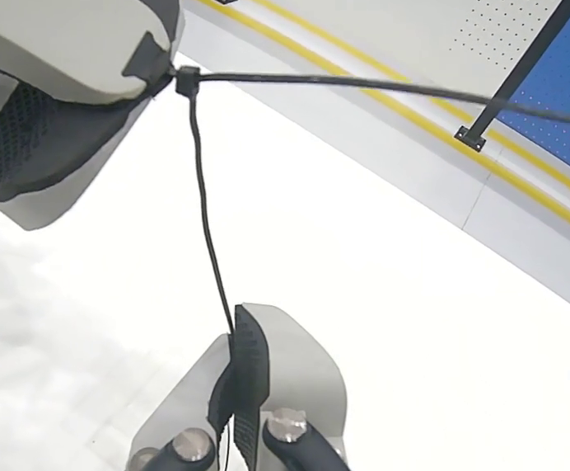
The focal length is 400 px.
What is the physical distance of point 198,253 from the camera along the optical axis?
0.35m

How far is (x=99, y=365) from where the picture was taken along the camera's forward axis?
0.26 meters

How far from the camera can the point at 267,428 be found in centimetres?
7.7

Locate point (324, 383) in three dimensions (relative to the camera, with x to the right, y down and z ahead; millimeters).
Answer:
(9, 34, 90)

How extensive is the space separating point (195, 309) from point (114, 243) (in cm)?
9.1

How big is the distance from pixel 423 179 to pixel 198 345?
1.49 m

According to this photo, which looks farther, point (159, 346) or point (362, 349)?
point (362, 349)

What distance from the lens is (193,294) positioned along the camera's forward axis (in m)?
0.32

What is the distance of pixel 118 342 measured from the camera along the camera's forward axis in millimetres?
275

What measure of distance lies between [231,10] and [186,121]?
169.1cm

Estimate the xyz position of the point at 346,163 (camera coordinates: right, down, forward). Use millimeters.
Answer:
(66, -79, 486)

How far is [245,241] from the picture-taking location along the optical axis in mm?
374

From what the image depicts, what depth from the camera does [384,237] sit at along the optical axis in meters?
0.43

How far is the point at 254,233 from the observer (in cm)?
38.3

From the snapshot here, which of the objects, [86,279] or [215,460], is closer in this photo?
[215,460]

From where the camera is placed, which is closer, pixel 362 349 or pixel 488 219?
pixel 362 349

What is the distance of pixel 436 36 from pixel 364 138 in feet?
1.54
